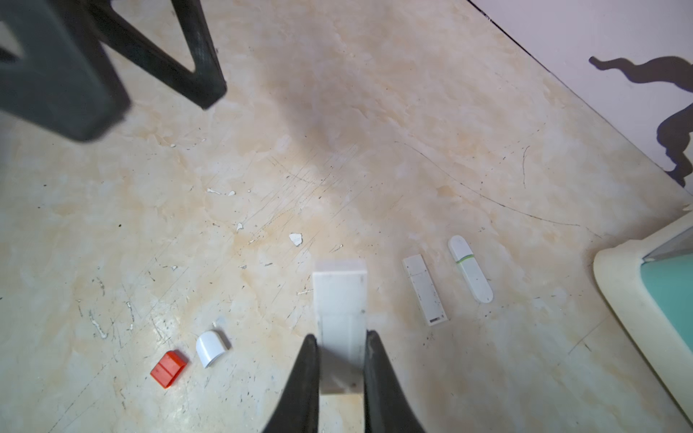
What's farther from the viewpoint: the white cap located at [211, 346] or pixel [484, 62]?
pixel [484, 62]
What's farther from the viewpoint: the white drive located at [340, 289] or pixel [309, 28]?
pixel [309, 28]
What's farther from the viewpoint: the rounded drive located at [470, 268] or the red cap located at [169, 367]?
rounded drive
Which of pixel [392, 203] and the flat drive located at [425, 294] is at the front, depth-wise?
flat drive located at [425, 294]
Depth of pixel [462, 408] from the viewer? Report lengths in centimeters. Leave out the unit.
19
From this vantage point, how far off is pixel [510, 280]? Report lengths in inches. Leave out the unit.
9
